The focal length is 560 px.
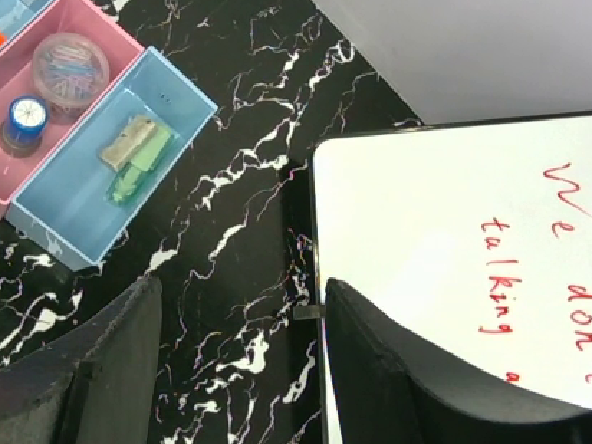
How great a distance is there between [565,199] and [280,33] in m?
0.328

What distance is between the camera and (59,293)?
0.441 metres

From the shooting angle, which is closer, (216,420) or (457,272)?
(216,420)

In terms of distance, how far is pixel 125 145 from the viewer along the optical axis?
47.2 centimetres

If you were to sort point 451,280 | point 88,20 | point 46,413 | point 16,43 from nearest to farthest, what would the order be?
point 46,413, point 16,43, point 88,20, point 451,280

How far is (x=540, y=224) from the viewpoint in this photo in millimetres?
526

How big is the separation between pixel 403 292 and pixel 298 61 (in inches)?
10.74

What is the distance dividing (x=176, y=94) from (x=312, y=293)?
0.234 metres

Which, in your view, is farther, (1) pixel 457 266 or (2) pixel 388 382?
(1) pixel 457 266

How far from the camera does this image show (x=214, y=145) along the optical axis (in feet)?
1.776

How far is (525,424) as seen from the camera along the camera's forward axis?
45 mm

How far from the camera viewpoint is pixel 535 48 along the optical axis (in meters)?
0.551

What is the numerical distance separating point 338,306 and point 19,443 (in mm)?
80

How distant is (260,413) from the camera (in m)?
0.511

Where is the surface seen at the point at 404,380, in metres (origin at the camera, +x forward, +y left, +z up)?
(0.083, -0.016, -0.023)

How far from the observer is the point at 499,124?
0.547 metres

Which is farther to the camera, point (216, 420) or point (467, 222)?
point (467, 222)

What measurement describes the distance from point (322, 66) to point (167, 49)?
7.10 inches

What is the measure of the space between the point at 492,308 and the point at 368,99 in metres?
0.273

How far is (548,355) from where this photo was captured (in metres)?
0.504

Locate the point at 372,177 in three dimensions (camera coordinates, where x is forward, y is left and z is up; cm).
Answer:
(55.0, -7.3, 4.3)

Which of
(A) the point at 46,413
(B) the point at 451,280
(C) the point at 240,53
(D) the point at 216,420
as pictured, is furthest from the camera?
(C) the point at 240,53

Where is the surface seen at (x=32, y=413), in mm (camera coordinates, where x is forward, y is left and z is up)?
(64, 31, -23)
